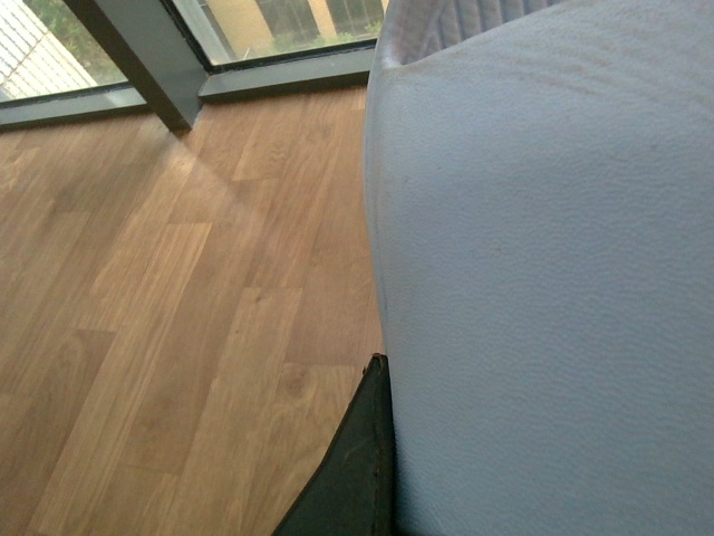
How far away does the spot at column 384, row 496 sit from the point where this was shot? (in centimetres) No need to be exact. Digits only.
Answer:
6
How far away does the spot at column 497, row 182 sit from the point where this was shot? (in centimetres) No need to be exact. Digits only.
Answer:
7
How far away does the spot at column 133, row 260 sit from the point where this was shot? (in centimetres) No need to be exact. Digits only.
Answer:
90
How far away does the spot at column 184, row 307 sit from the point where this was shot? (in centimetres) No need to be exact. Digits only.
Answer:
79
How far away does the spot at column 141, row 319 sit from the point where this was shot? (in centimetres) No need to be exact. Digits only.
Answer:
81
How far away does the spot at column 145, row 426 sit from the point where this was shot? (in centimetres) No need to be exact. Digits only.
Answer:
69
